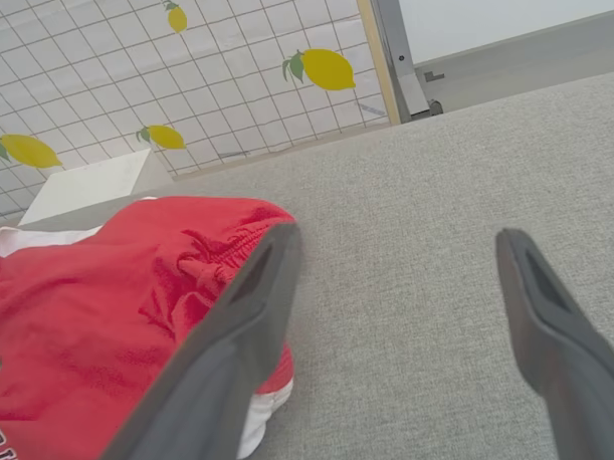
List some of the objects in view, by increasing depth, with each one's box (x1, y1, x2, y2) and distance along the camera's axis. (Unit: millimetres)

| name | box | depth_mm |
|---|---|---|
| lemon print board | [282, 48, 356, 90] | 862 |
| white box | [19, 150, 173, 226] | 894 |
| lemon print board | [137, 125, 186, 150] | 919 |

